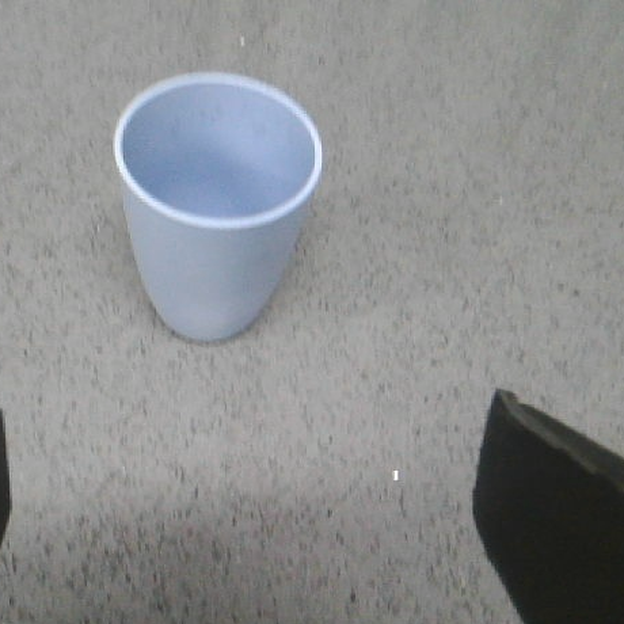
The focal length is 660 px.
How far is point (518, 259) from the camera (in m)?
0.372
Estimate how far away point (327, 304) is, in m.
0.344
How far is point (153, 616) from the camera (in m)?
0.256
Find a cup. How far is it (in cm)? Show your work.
Pixel: (219, 155)
Edge pixels: (204, 74), (248, 325)
Apparent size = √((248 - 204)² + (325 - 74)²) = 255 px
Physical size ≈ 11.4 cm
Distance = focal length · physical size / apparent size = 660 · 11.4 / 255 = 29.5 cm
